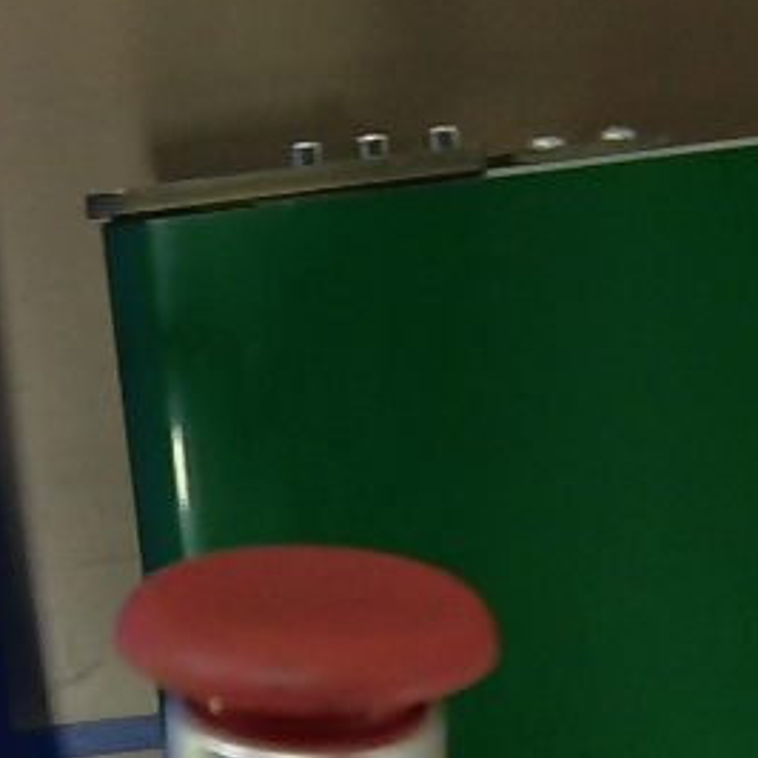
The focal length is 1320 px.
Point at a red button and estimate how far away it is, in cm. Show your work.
Pixel: (314, 636)
Endpoints: (117, 628), (496, 649)
Apparent size = sqrt((496 - 117)^2 + (649 - 628)^2) = 380 px
Physical size: about 3.8 cm
Distance from the camera = focal length * physical size / apparent size = 1320 * 3.8 / 380 = 13.2 cm
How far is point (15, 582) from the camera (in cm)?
33.6
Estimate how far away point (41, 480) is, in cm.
33.2
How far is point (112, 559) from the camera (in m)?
0.34
